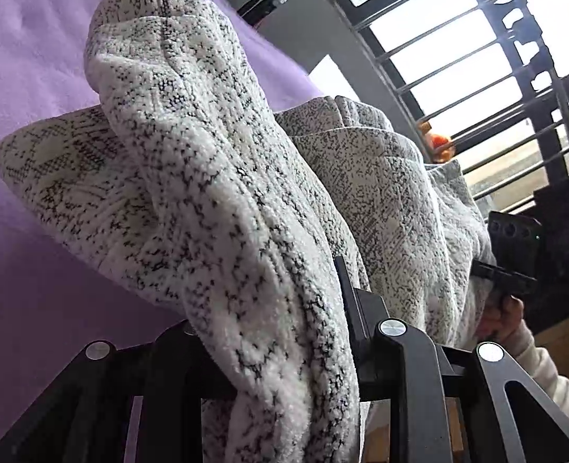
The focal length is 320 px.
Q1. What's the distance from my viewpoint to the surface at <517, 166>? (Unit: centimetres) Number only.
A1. 108.2

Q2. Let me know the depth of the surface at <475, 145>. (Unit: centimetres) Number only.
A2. 108.8

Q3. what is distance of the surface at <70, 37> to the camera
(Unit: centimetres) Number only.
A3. 23.3

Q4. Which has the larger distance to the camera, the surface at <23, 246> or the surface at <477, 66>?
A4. surface at <477, 66>

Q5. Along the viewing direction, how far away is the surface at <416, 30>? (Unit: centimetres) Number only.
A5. 86.4

